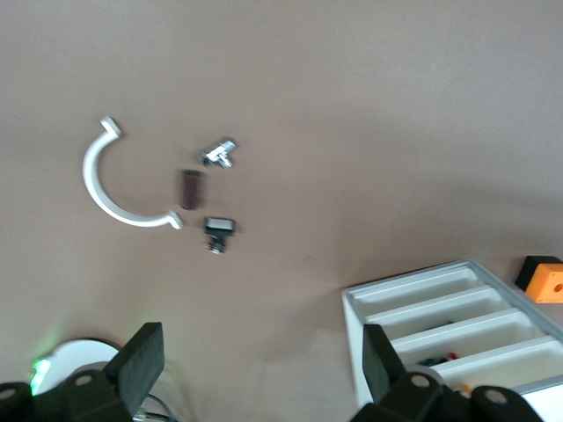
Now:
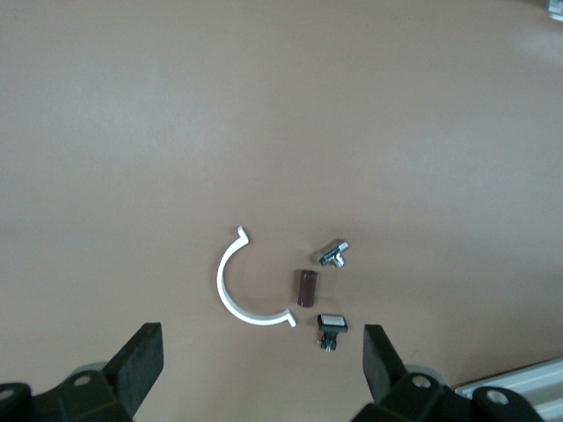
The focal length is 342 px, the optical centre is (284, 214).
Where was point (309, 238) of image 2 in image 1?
[191, 135]
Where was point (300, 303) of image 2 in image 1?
[184, 206]
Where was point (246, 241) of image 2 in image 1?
[116, 135]
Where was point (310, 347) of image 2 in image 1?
[198, 249]
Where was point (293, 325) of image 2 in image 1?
[177, 228]
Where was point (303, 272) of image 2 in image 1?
[186, 173]
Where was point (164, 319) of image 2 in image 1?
[33, 217]
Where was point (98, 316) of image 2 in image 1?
out of view
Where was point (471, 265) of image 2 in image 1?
[372, 174]
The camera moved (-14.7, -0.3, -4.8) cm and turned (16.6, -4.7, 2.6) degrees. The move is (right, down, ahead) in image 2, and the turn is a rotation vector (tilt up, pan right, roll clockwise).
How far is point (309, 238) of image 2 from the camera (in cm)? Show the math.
In image 1: (191, 135)
Lens distortion: small
Corrected for the turn = (191, 135) rotated by (-16.6, 4.7, -2.6) degrees = (221, 239)
Disparity in x = 221 - 309 = -88 px
Pixels from centre = 221 - 284 = -63 px
Depth = (focal length * move right - pixels from centre * move ahead) / disparity = (342 * (-14.7) - (-63) * (-4.8)) / (-88) = (-5027.4 - 302.4) / (-88) = -5329.8 / (-88) = 60.6 cm
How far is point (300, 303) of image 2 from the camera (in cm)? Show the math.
In image 1: (184, 206)
Lens distortion: small
Corrected for the turn = (184, 206) rotated by (-16.6, 4.7, -2.6) degrees = (213, 311)
Disparity in x = 213 - 300 = -87 px
Pixels from centre = 213 - 284 = -71 px
Depth = (focal length * move right - pixels from centre * move ahead) / disparity = (342 * (-14.7) - (-71) * (-4.8)) / (-87) = (-5027.4 - 340.8) / (-87) = -5368.2 / (-87) = 61.7 cm
